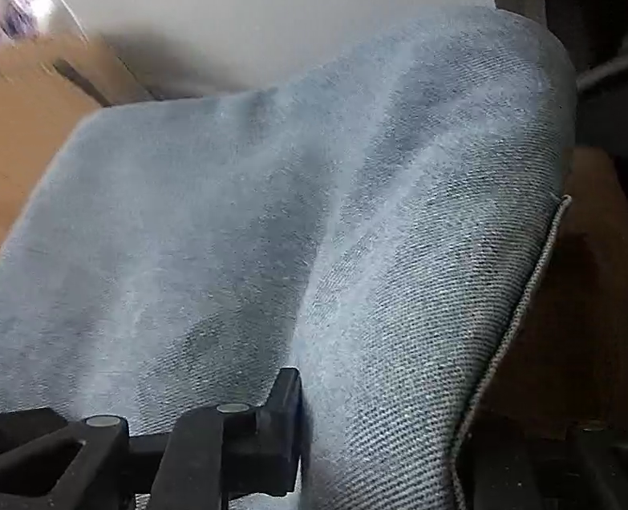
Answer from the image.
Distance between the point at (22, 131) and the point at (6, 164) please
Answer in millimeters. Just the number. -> 90
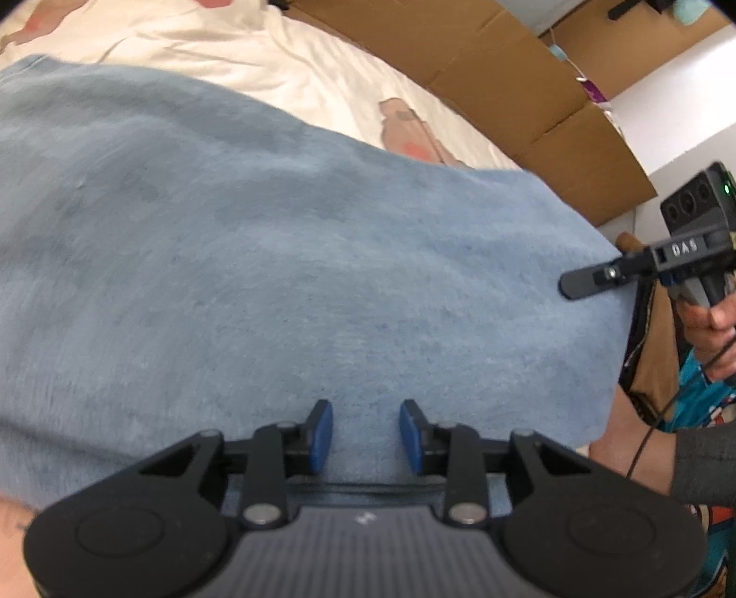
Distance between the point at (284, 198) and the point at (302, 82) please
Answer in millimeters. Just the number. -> 206
